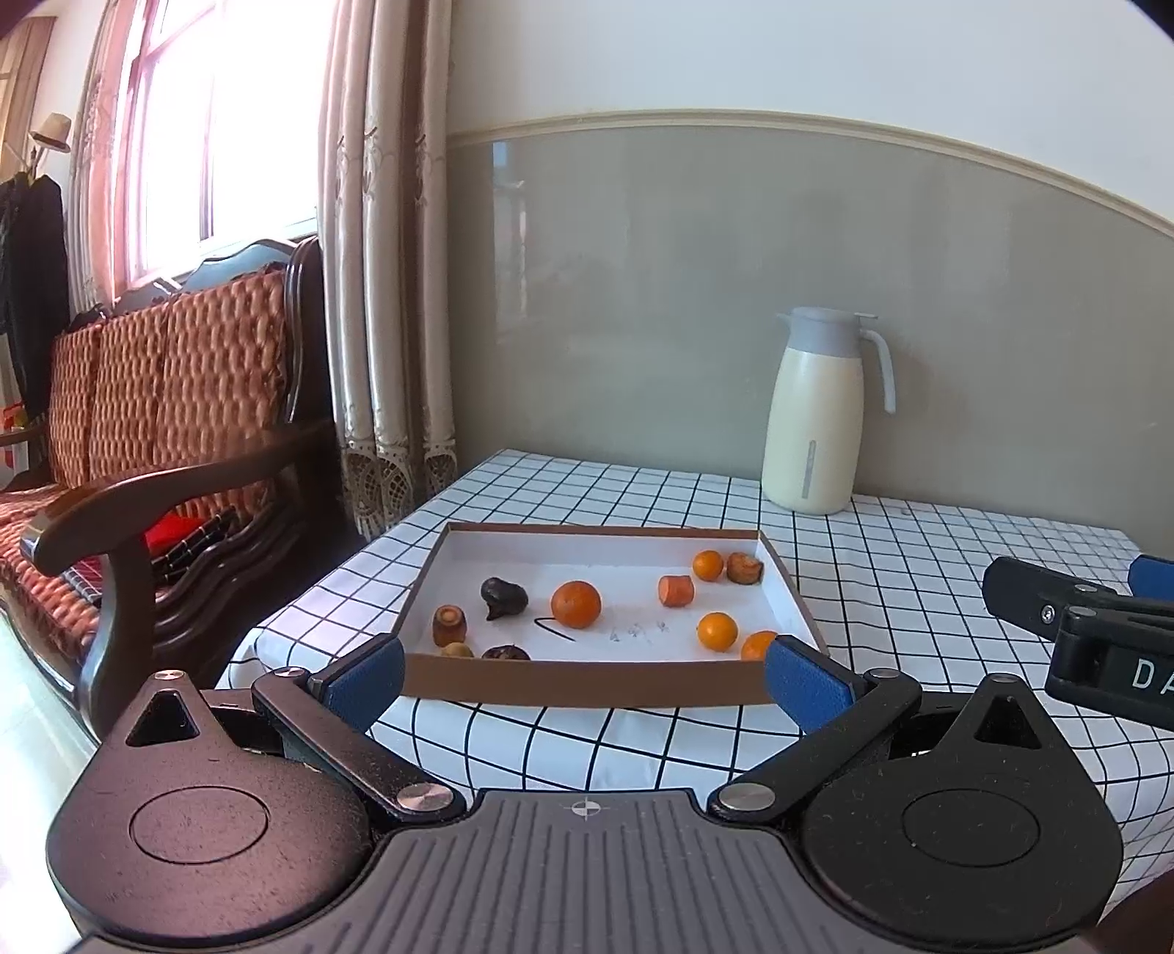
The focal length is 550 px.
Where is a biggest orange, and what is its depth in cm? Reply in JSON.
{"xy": [575, 604], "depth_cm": 46.3}
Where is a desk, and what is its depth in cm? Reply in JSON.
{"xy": [917, 588], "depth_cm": 52.7}
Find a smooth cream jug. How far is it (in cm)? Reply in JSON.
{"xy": [814, 413], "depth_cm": 65.2}
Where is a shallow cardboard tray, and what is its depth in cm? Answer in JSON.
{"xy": [588, 678], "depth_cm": 37.3}
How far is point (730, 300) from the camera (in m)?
0.745
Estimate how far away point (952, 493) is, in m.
0.732
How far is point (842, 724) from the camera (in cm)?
7.8
